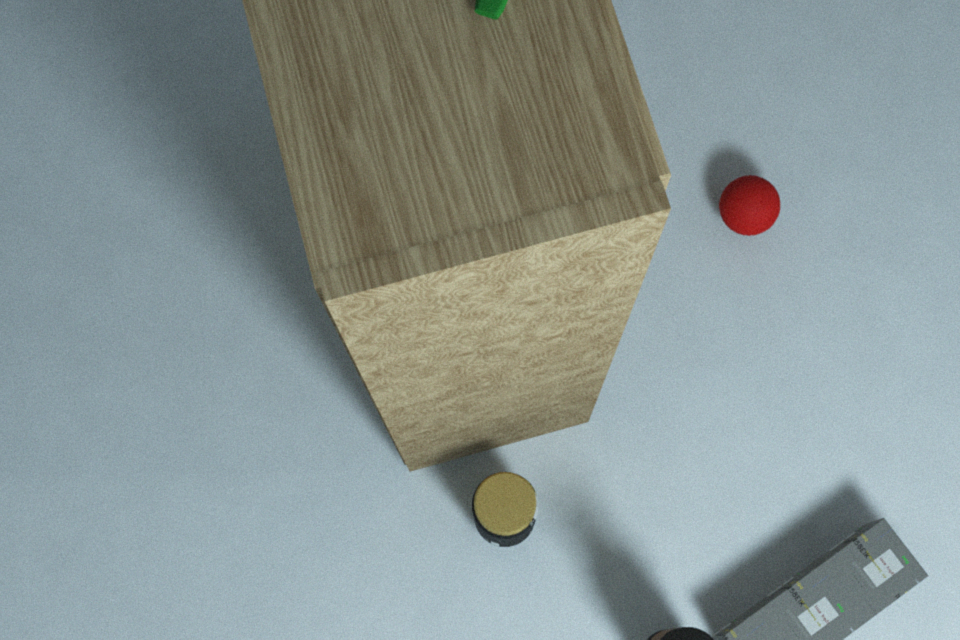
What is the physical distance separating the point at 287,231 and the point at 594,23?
2.402 ft

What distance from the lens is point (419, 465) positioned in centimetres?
129.0

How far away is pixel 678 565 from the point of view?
128.2 centimetres

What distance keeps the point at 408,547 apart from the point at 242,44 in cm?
62.5

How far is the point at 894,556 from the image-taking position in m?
1.214

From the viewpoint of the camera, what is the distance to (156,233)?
1388 millimetres

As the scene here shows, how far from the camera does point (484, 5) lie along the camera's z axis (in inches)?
28.09

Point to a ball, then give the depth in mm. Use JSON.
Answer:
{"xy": [749, 205], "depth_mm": 1318}

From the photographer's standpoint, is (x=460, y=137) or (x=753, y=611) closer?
(x=460, y=137)

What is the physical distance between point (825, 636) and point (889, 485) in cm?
19.7

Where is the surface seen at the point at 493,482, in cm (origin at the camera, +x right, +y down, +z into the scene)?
(1.3, 15.8, 118.5)

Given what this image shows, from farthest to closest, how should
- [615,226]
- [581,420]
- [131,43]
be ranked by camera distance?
[131,43], [581,420], [615,226]

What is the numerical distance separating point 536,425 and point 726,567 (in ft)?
0.831

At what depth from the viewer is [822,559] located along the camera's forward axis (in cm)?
124.2

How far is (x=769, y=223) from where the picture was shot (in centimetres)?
133.2

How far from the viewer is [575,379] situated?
1.078 metres

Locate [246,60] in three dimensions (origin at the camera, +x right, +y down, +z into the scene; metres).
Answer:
(-0.276, -0.307, 1.444)

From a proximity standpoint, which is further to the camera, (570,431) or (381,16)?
(570,431)
